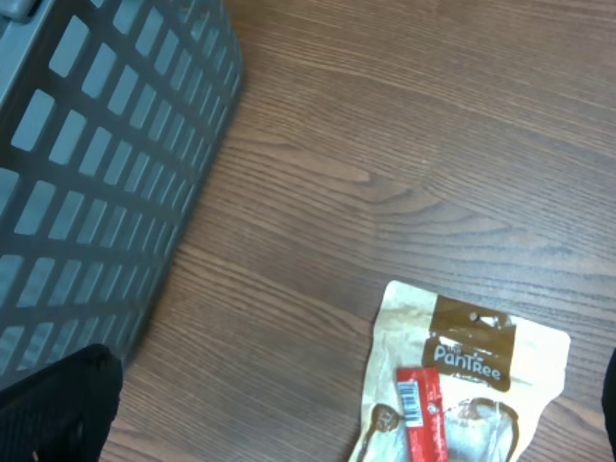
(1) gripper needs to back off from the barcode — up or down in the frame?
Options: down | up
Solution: up
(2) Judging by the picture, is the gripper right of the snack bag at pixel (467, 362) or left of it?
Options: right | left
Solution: left
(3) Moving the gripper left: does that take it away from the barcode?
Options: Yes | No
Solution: Yes
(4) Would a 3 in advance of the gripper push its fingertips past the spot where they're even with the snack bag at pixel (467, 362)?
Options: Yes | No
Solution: No
